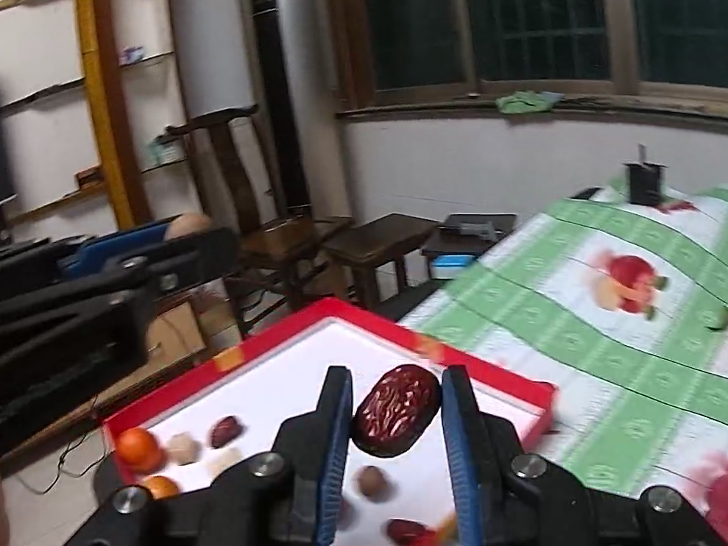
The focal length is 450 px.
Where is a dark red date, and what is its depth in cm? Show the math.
Location: (396, 411)
Opposite edges: (370, 391), (423, 431)
Apparent span = √((423 - 370)² + (431 - 391)²) = 66 px
Actual span ≈ 1.7 cm
Depth = focal length × actual span / apparent span = 450 × 1.7 / 66 = 11.6 cm
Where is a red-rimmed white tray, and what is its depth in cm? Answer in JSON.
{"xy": [269, 378], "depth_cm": 38.8}
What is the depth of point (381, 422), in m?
0.111
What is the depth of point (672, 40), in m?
1.138
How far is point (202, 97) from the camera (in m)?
1.797
